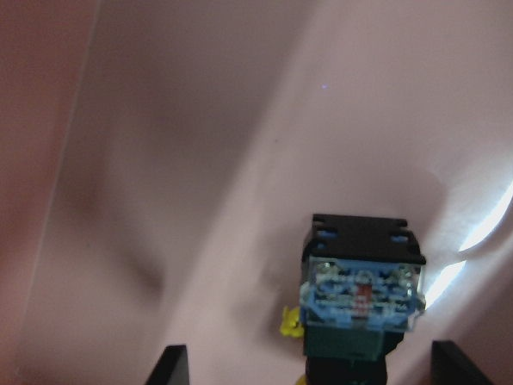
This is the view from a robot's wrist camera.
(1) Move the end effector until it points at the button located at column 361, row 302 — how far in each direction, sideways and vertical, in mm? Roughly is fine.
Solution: 13 millimetres right, 34 millimetres up
